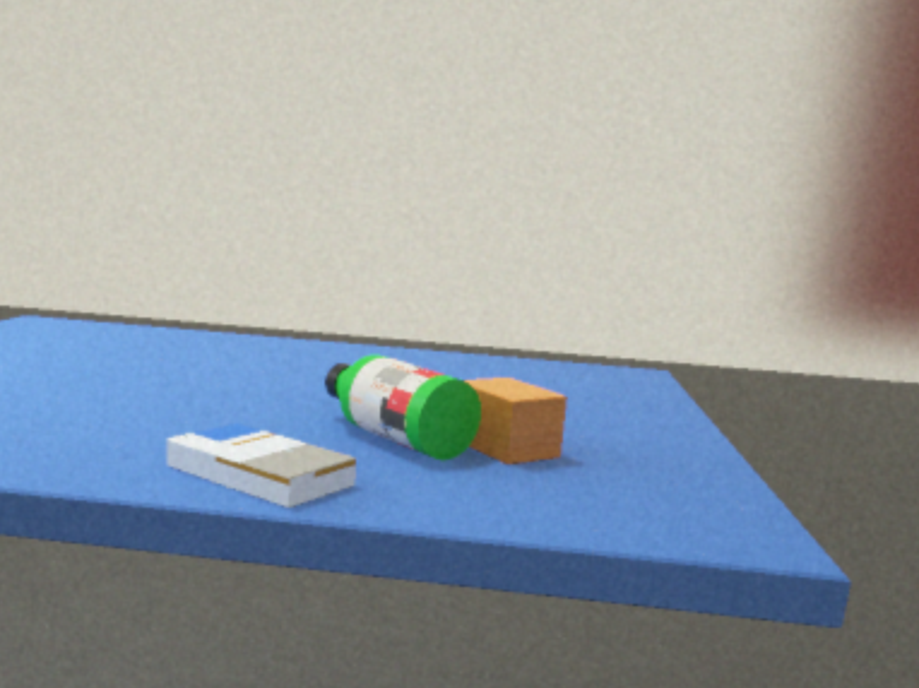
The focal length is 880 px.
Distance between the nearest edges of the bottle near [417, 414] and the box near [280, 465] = 0.065 m
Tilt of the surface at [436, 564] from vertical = 0°
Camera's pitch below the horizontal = 9°
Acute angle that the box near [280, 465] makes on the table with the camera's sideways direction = 33°
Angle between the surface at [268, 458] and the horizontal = 2°
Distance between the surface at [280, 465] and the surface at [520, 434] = 0.183 m
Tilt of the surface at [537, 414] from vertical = 0°
